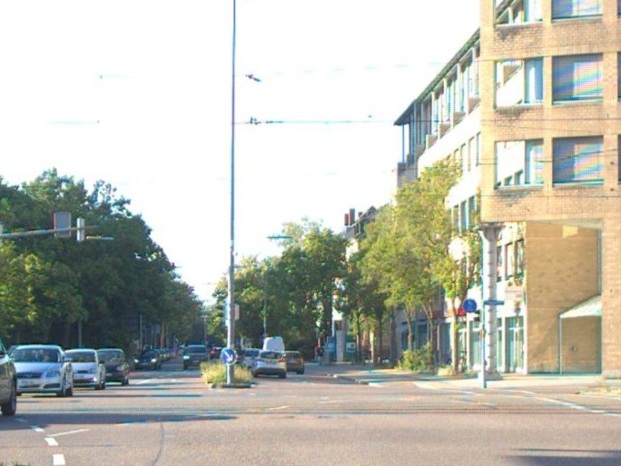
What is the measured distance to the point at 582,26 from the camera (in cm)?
6665

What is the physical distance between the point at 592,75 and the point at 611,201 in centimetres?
545

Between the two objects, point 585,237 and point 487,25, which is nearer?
point 487,25

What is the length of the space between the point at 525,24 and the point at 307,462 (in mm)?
53088

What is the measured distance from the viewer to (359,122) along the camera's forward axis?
29.8 meters

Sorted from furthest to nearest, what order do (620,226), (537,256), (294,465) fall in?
(537,256)
(620,226)
(294,465)

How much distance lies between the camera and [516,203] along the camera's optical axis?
220 feet

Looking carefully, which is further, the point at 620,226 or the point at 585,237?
the point at 585,237

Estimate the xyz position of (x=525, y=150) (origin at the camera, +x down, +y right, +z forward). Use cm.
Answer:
(-357, 977, 6739)

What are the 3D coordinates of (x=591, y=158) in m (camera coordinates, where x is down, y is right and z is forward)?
(-3.16, 12.54, 66.33)

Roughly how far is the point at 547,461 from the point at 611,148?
50632 millimetres

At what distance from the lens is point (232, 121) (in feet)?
184

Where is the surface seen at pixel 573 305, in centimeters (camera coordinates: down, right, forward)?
(364, 1375, 7700)

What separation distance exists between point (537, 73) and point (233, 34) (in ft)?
57.7

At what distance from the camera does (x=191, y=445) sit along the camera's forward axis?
19131 millimetres

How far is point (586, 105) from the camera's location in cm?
6631

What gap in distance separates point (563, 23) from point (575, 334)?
1745 cm

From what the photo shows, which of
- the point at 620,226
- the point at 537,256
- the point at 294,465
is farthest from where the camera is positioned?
the point at 537,256

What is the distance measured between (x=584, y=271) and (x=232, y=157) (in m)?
27.8

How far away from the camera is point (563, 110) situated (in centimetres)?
6657

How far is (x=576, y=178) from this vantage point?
66477mm

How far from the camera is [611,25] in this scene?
6622 centimetres

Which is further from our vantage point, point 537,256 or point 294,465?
point 537,256
